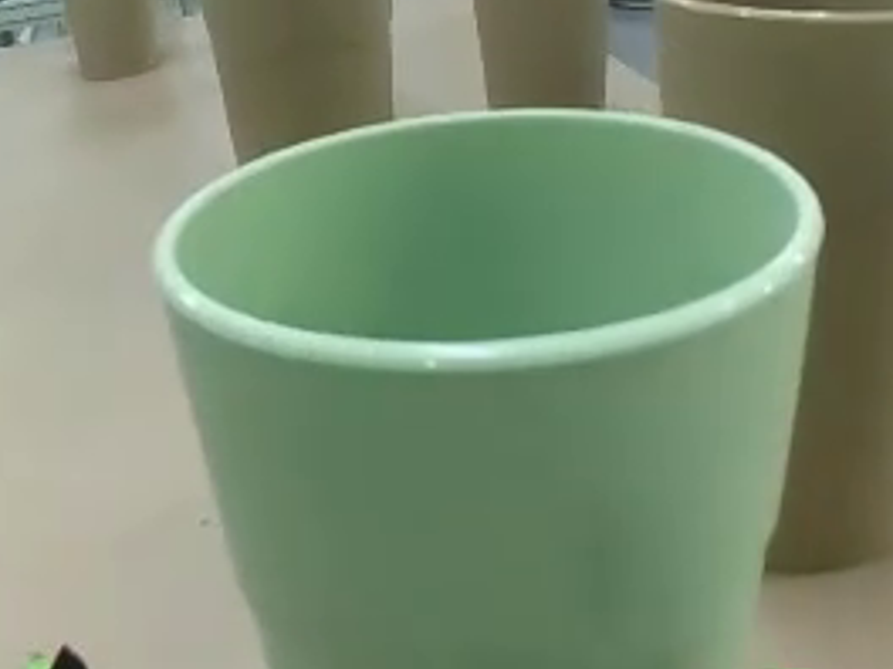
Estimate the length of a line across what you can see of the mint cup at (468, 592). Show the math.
True span ≈ 7.2 cm
Endpoints: (266, 644), (777, 513)
Span in pixels = sqrt((777 - 266)^2 + (644 - 513)^2) = 528 px
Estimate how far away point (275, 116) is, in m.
0.513
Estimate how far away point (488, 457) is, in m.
0.128
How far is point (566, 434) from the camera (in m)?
0.127
